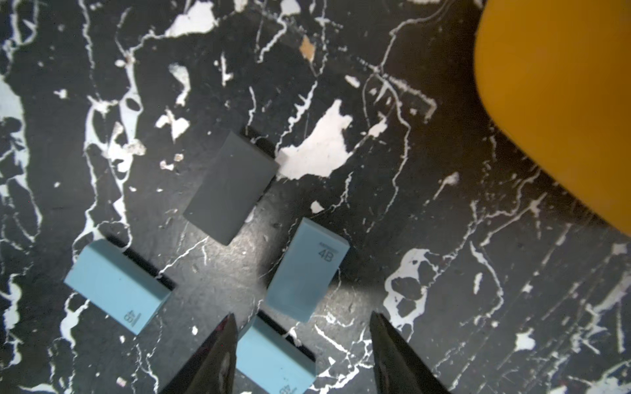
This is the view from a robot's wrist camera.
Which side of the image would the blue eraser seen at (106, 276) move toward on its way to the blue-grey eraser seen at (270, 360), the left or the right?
right
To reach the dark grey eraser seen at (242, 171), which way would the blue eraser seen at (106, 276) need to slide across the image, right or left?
right
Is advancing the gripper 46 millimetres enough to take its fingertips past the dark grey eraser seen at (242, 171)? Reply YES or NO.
YES
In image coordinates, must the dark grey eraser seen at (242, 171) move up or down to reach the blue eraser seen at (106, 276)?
down
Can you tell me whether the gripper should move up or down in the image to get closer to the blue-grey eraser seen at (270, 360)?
down
